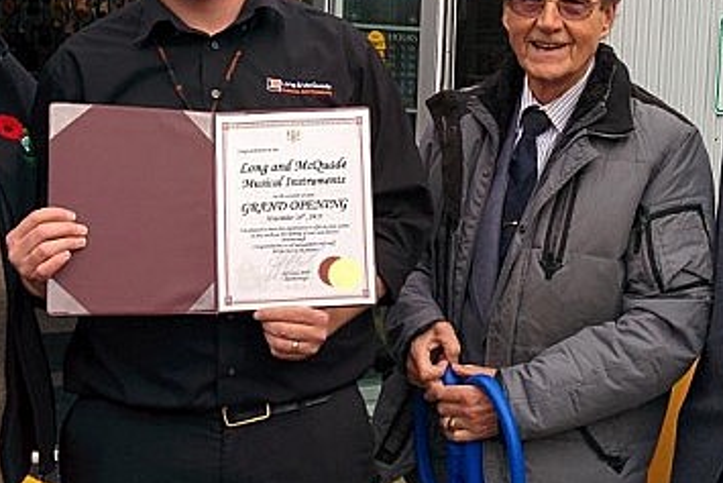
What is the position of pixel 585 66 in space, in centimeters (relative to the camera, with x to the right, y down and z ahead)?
(48, -38, 269)

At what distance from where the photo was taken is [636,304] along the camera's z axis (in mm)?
2593

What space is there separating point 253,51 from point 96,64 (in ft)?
0.96

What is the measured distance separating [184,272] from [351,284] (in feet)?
0.98

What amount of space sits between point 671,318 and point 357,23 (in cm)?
449

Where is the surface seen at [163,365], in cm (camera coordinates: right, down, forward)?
(-36, 23, 235)

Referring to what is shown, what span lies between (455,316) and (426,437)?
285mm

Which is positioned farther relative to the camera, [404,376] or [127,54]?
[404,376]

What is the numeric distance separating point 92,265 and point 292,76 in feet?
1.73

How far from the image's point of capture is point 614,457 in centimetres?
264

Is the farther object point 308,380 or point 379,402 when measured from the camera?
point 379,402

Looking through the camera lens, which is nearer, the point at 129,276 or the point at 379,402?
the point at 129,276

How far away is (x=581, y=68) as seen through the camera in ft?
8.78

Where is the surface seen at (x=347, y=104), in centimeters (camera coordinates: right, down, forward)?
(-3, -27, 248)

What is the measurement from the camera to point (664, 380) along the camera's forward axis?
260 cm

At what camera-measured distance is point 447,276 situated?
110 inches

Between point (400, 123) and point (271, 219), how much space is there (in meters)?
0.41

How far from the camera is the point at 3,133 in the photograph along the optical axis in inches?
95.1

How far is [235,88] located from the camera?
2382mm

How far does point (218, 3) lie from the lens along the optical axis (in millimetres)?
2400

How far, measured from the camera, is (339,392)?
2.49 m
